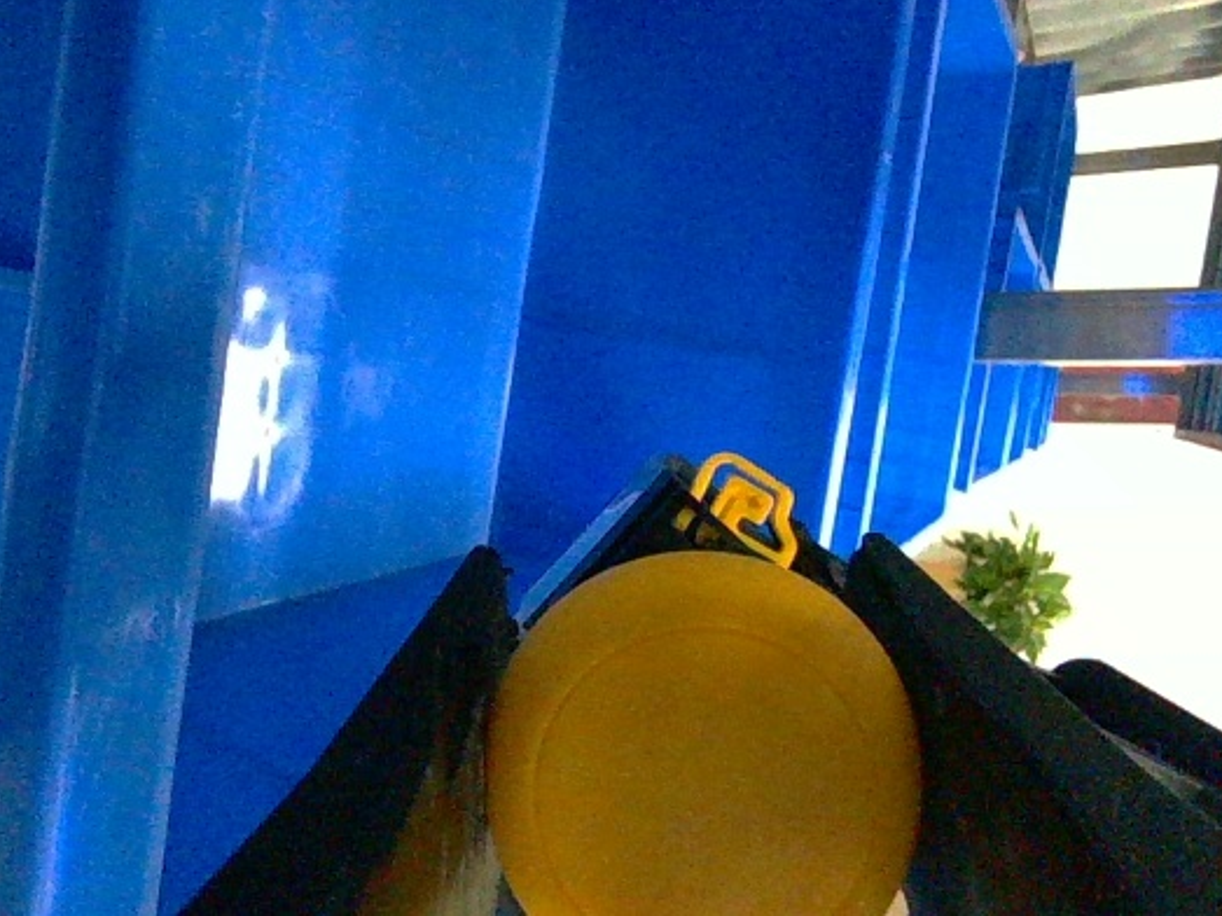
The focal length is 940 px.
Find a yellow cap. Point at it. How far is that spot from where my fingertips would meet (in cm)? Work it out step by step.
Where the fingertips would meet: at (657, 565), depth ≈ 10.2 cm
Yellow cap: at (709, 739), depth ≈ 7.5 cm
Ahead = object depth − fingertip depth = 7.5 − 10.2 = -2.7 cm
Right of the fingertips ≈ 0.2 cm
Down from the fingertips ≈ 0.9 cm
Total distance = √(ahead² + right² + down²) = √((-2.7)² + 0.2² + 0.9²) = 2.9 cm
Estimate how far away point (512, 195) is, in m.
0.48
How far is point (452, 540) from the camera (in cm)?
47.3
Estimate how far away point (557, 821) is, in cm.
7.5
